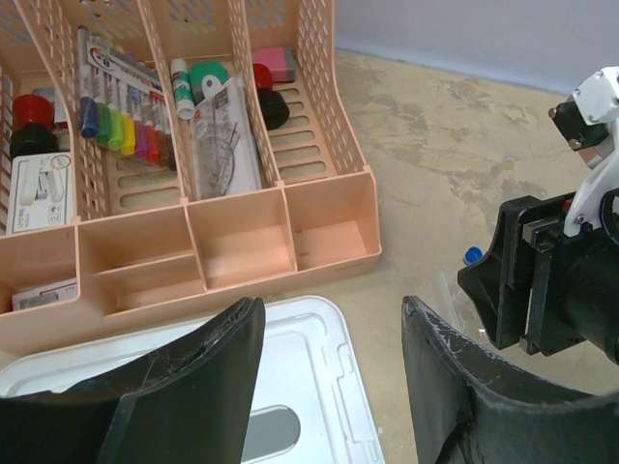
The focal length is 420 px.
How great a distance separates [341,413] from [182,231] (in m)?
0.208

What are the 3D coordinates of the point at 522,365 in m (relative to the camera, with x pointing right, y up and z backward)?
(0.208, -0.131, -0.384)

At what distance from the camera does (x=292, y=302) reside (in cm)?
38.8

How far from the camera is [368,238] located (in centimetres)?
41.7

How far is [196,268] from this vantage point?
1.233ft

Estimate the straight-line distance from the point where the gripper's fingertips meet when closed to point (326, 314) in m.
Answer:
0.242

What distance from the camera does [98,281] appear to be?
34.7 cm

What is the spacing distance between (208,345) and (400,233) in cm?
37.2

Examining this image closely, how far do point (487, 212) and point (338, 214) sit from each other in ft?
0.602

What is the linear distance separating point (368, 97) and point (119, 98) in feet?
0.955

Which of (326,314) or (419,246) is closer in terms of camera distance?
(326,314)

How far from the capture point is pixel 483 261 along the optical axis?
27.0cm

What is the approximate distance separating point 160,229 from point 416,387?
11.88 inches

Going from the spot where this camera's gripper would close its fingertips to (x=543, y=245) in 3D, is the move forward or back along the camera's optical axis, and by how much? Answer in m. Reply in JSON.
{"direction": "forward", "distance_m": 0.054}

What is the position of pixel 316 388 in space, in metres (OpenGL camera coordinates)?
(0.007, -0.133, -0.355)

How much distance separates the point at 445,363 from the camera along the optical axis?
82 millimetres

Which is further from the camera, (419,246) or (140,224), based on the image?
(419,246)

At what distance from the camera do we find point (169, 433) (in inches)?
2.83

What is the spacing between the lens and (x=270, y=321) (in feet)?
1.240

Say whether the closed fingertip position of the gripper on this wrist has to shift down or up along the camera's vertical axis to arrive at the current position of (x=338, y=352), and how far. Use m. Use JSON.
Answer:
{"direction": "down", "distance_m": 0.081}

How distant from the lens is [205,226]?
14.99 inches

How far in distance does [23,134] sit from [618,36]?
28.08 inches

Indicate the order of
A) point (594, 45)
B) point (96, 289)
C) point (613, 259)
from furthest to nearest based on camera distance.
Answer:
point (594, 45), point (96, 289), point (613, 259)

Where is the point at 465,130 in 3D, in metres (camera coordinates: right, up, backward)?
(0.205, 0.132, -0.526)

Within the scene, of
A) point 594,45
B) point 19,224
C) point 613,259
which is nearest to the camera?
point 613,259

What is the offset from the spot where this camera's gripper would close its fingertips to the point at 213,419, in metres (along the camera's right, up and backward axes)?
(-0.029, -0.015, 0.055)

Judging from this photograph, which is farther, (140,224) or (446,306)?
(446,306)
